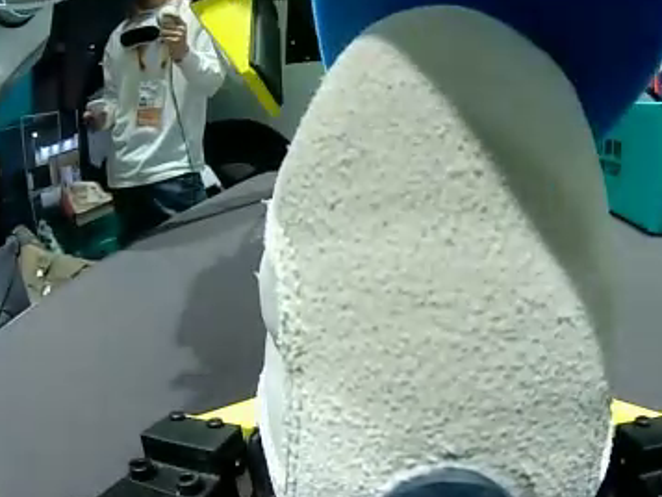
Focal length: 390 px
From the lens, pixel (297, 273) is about 2.7 inches away.
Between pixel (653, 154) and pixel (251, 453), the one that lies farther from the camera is pixel (653, 154).
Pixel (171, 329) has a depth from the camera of 9.8 inches.
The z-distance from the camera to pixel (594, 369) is 2.1 inches.
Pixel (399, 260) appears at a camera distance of 2.4 inches.
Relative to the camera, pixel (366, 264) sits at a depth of 2.5 inches.
